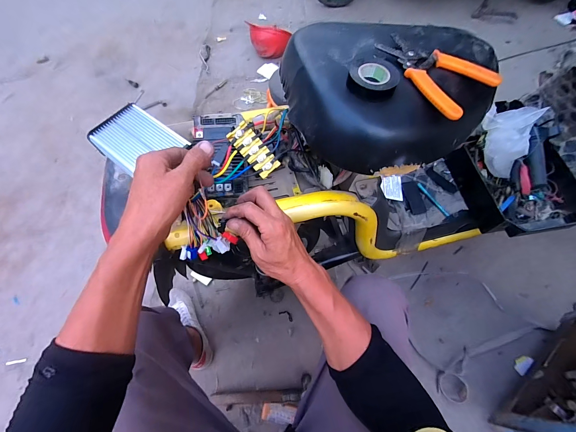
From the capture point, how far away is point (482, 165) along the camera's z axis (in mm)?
628

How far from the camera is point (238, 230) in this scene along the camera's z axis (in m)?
0.381

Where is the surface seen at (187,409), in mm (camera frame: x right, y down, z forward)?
(-160, 310, 442)

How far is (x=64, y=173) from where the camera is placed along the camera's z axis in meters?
1.177

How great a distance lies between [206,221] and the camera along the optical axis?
411mm

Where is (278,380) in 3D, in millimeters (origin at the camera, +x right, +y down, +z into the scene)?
(-28, 489, 822)

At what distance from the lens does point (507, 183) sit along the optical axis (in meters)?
0.610

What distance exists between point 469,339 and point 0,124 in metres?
2.157

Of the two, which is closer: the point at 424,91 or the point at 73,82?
the point at 424,91

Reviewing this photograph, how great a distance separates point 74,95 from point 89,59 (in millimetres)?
317

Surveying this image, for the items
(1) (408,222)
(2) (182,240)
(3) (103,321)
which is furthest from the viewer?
(1) (408,222)

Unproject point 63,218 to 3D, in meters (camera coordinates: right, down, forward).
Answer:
(-0.886, 0.009, 1.089)

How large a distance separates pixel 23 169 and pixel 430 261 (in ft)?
5.549

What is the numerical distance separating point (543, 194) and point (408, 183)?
0.964 ft

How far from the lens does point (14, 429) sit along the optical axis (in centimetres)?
24.9

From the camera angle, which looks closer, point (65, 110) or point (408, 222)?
point (408, 222)

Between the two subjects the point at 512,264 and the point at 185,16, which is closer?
the point at 512,264

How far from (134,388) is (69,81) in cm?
168.8

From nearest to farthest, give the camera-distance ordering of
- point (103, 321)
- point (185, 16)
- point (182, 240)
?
point (103, 321) → point (182, 240) → point (185, 16)

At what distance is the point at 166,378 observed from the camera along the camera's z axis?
43.5 cm

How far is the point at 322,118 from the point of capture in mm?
355

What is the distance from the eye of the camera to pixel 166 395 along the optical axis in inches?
16.85

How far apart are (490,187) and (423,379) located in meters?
0.574
